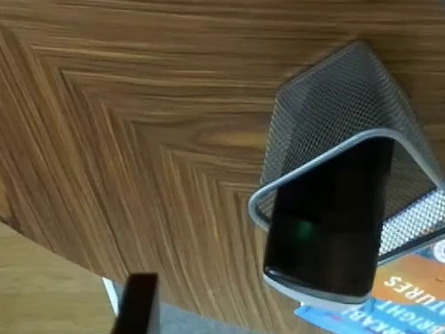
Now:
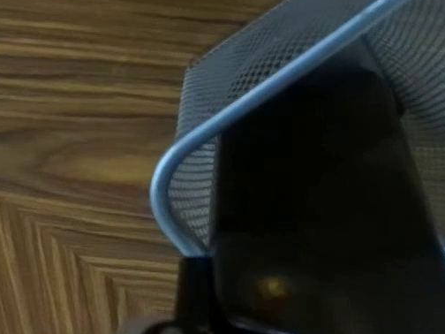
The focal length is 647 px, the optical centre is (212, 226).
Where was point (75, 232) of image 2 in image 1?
[215, 170]
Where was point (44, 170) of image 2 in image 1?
[197, 140]
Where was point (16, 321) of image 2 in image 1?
[182, 211]
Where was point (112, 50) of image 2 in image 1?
[234, 82]
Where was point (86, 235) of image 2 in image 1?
[221, 171]
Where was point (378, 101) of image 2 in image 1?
[369, 147]
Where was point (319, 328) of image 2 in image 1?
[313, 278]
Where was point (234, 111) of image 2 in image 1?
[284, 179]
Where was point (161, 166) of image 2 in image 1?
[253, 196]
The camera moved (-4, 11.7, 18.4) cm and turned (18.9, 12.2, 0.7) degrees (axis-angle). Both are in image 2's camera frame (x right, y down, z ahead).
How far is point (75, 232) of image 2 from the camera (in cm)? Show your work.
Same point in image 1: (215, 170)
Lens distortion: small
Without the rotation = (215, 170) rotated by (-18.9, -12.2, -0.7) degrees = (73, 390)
Shift in y = 390 - 232 = 158 px
Pixels from centre = 390 - 226 = 164 px
Depth = (focal length · move down - pixels from centre · move ahead) / shift = (647 · 11.7 - 164 · 18.4) / 158 = (7569.9 - 3017.6) / 158 = 4552.3 / 158 = 28.8 cm
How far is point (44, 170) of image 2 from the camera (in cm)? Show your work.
Same point in image 1: (197, 140)
Lens distortion: small
Without the rotation = (197, 140) rotated by (-18.9, -12.2, -0.7) degrees = (54, 358)
Shift in y = 358 - 170 = 188 px
Pixels from centre = 358 - 226 = 132 px
Depth = (focal length · move down - pixels from centre · move ahead) / shift = (647 · 11.7 - 132 · 18.4) / 188 = (7569.9 - 2428.8) / 188 = 5141.1 / 188 = 27.3 cm
